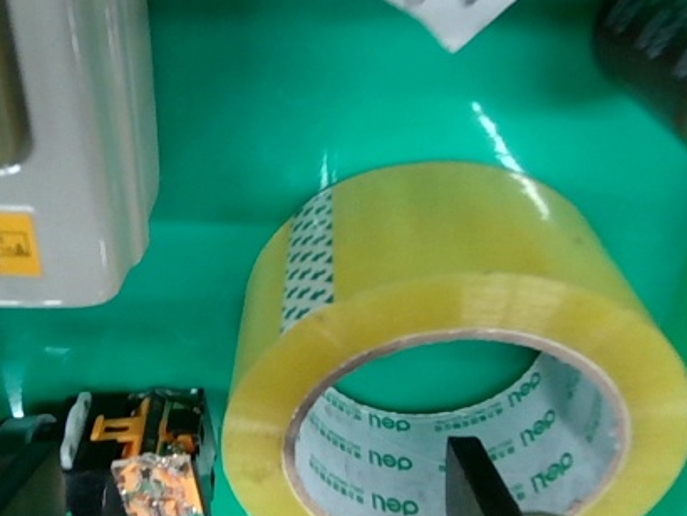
> Please report the up or down distance, in the wrist camera image, between the gripper's pointing line and the green tray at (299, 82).
(A) up 0.09 metres
(B) down 0.09 metres
(A)
> In order to align with the green tray, should the arm translate left or right?
(A) left
(B) right
(B)
